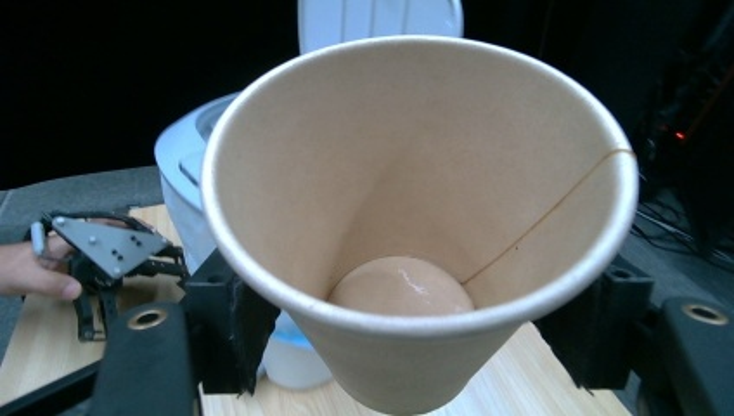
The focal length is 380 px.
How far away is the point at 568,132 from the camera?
7.6 cm

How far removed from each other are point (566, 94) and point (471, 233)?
6.2 centimetres

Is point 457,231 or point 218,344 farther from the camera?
point 457,231

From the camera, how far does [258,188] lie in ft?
0.273

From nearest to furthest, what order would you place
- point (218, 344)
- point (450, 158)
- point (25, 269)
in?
point (218, 344) → point (450, 158) → point (25, 269)

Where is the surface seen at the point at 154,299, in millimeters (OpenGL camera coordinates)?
(-260, -112, -459)

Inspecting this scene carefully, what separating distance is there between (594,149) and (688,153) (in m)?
2.101

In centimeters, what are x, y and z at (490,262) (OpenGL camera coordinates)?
(4.0, -1.8, -12.1)

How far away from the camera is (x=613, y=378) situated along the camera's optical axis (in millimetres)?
75

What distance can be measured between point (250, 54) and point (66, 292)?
4.001 feet

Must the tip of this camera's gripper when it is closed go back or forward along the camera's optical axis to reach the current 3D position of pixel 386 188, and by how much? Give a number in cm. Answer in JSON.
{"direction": "forward", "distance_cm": 2.2}

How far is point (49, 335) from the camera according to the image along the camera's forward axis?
1.358 ft

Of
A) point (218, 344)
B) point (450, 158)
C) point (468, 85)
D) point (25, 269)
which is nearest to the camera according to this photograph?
point (218, 344)

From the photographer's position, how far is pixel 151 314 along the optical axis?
66 millimetres

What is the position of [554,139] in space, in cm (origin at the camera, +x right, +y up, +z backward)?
(4.0, 1.5, -8.0)

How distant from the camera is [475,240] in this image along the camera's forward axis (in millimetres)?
128

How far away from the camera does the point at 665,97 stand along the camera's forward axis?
1579 millimetres

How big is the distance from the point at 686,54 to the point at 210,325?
208.2 centimetres

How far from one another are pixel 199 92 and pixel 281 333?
54.39 inches

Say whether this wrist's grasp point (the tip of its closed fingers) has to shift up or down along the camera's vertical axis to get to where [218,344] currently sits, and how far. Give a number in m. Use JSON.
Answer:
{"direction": "down", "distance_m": 0.020}

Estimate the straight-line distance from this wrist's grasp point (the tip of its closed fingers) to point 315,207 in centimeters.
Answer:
2.5

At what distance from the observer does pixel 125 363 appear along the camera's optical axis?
0.183 ft

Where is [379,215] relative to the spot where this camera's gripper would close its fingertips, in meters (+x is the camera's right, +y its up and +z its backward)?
(-0.004, 0.003, -0.034)

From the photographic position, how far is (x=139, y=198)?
1601 mm

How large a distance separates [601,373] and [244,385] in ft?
0.234

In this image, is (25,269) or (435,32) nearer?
(435,32)

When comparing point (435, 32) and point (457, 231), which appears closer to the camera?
point (457, 231)
